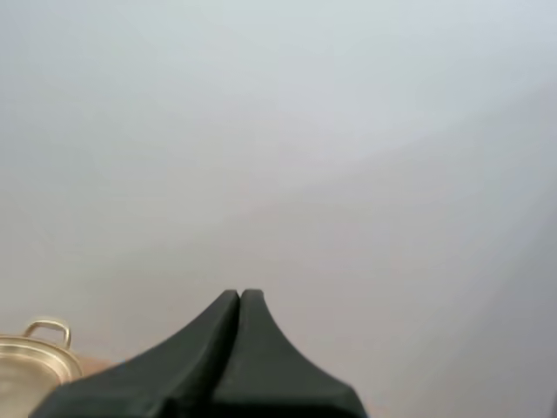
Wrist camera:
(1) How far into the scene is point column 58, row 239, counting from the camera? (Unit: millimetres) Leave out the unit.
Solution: 484
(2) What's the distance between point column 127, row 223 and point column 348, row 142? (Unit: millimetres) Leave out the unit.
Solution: 332
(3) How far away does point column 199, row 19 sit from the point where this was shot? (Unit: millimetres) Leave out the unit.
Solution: 467
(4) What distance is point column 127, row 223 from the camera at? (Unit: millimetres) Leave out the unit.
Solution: 480
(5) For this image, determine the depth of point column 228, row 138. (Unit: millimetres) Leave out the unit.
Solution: 471
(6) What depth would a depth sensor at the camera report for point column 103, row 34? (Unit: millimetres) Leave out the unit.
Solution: 471
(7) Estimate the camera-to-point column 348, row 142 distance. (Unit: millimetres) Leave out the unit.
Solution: 466
